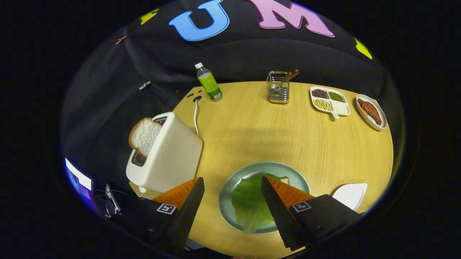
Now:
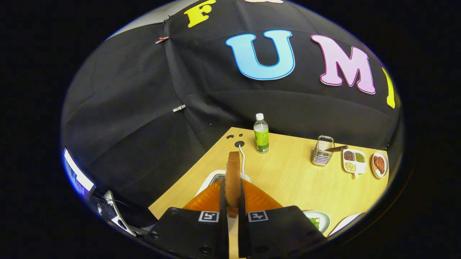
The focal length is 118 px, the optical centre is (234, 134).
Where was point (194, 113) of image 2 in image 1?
[159, 86]
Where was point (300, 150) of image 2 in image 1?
[256, 91]
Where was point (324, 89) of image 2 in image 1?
[267, 33]
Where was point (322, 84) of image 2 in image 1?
[263, 29]
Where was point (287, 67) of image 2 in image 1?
[222, 24]
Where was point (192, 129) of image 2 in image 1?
[161, 101]
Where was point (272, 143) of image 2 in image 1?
[227, 90]
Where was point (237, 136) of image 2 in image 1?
[197, 93]
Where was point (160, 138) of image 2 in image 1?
[133, 117]
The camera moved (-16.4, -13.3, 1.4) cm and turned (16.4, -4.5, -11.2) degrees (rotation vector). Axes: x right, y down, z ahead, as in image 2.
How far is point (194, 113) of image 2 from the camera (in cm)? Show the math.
Match in image 1: (159, 86)
Lens distortion: too large to triangulate
Depth by eye ~ 95.1 cm
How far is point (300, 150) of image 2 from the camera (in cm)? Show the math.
Match in image 1: (256, 91)
Lens distortion: too large to triangulate
Depth by eye ~ 52.6 cm
